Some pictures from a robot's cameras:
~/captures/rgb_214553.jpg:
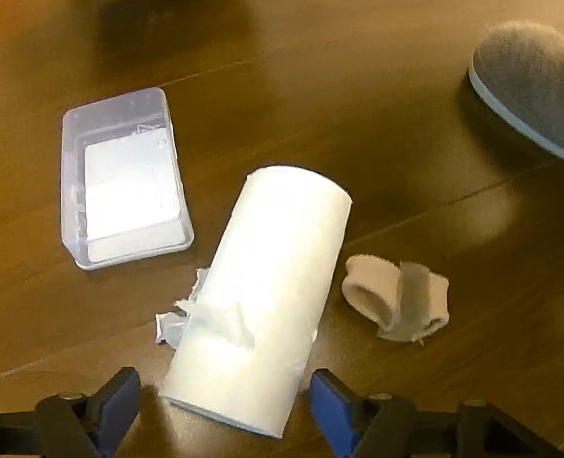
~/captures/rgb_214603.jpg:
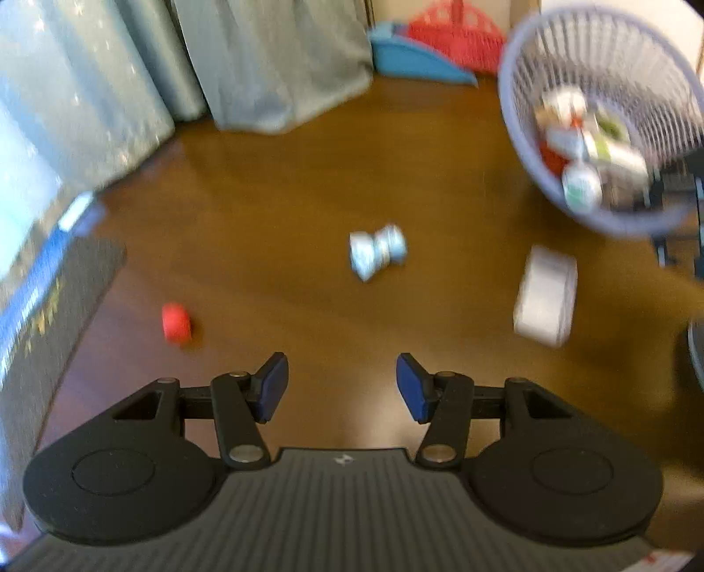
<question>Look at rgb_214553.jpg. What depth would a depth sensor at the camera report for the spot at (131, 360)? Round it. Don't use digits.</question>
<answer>Sixteen centimetres</answer>
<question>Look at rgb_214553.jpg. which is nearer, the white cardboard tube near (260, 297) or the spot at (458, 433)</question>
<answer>The spot at (458, 433)</answer>
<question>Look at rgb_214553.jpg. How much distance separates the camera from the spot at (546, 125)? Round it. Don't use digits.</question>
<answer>Twenty-three centimetres</answer>
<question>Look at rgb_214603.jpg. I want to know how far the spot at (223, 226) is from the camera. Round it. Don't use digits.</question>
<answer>Forty-two centimetres</answer>
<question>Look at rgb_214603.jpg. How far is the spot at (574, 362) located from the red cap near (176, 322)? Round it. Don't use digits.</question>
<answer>Forty-one centimetres</answer>
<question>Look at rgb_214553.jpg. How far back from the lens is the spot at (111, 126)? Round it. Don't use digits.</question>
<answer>Twenty-two centimetres</answer>
